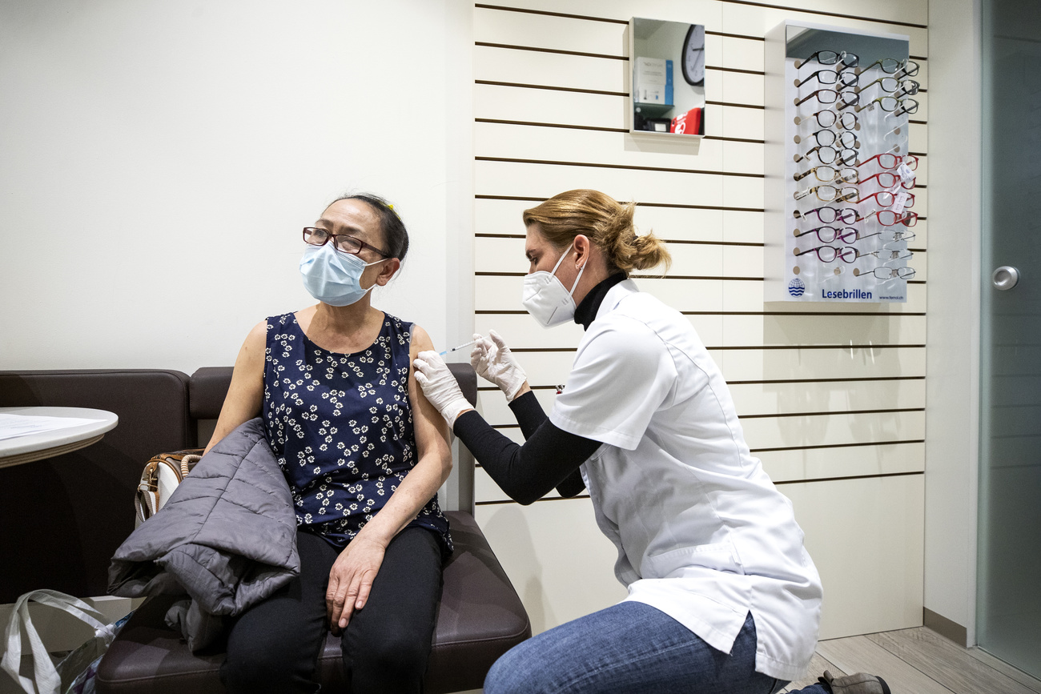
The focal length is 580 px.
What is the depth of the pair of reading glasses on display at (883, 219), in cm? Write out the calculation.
Endpoints: (857, 221), (916, 222)
Real size ~ 25.3 cm
Apparent size = sqrt((916 - 857)**2 + (222 - 221)**2) = 59 px
Depth = focal length * real size / apparent size = 580 * 25.3 / 59 = 248.7 cm
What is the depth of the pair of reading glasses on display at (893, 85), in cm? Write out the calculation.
Endpoints: (861, 87), (917, 92)
Real size ~ 23.5 cm
Apparent size = sqrt((917 - 861)**2 + (92 - 87)**2) = 56 px
Depth = focal length * real size / apparent size = 580 * 23.5 / 56 = 243.4 cm
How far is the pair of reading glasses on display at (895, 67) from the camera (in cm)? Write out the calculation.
Endpoints: (860, 71), (918, 72)
Real size ~ 24.7 cm
Apparent size = sqrt((918 - 860)**2 + (72 - 71)**2) = 58 px
Depth = focal length * real size / apparent size = 580 * 24.7 / 58 = 247.0 cm
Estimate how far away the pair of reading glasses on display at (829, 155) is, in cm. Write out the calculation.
Endpoints: (794, 154), (857, 159)
Real size ~ 26.1 cm
Apparent size = sqrt((857 - 794)**2 + (159 - 154)**2) = 63 px
Depth = focal length * real size / apparent size = 580 * 26.1 / 63 = 240.3 cm
